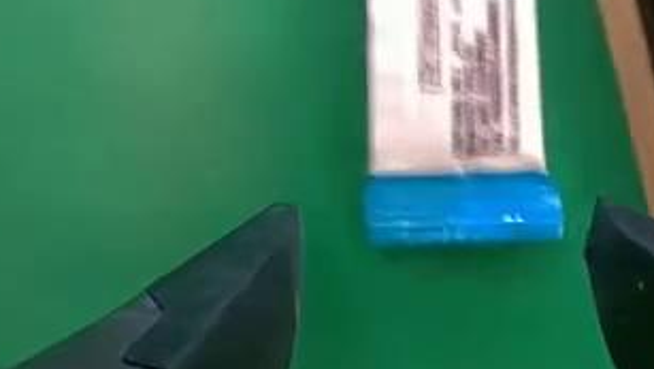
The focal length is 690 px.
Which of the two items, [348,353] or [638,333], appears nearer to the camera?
[638,333]

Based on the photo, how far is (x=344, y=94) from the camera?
0.127 meters

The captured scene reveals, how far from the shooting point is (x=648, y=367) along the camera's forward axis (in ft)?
0.282

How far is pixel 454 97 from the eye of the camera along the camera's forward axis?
4.65 inches

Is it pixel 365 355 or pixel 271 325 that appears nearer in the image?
pixel 271 325

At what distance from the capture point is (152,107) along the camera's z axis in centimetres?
12.7

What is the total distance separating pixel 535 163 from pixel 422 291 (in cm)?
3.1

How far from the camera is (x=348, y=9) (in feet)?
0.415

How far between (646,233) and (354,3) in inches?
2.61

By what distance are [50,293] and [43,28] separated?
4.7cm

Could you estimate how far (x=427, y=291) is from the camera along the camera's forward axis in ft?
0.417

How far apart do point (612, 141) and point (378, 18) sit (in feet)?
0.164

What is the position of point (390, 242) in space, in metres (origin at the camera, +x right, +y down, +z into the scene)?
(0.011, 0.010, 0.121)

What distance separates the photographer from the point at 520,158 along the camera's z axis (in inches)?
4.64

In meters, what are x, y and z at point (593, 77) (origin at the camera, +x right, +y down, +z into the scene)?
(0.050, -0.020, 0.126)

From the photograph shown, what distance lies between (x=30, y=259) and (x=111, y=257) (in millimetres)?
14

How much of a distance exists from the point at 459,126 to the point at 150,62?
5.7cm

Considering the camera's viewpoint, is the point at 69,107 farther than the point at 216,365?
Yes

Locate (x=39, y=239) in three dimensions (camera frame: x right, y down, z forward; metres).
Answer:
(-0.050, 0.009, 0.128)

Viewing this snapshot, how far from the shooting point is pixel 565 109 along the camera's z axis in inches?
4.96

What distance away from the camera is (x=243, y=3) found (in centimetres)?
12.7
